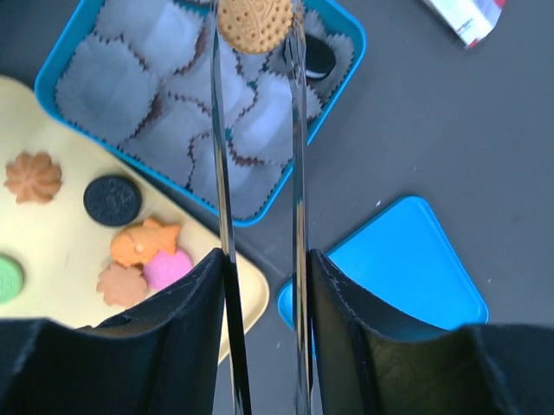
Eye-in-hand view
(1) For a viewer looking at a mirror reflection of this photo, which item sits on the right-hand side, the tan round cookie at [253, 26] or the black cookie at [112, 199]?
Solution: the black cookie
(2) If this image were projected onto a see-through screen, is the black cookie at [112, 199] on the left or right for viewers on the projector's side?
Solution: left
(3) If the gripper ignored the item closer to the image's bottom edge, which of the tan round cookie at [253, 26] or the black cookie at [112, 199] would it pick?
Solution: the tan round cookie
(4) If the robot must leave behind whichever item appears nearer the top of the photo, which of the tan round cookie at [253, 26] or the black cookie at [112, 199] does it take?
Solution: the black cookie
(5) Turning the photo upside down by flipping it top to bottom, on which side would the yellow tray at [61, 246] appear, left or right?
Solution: left
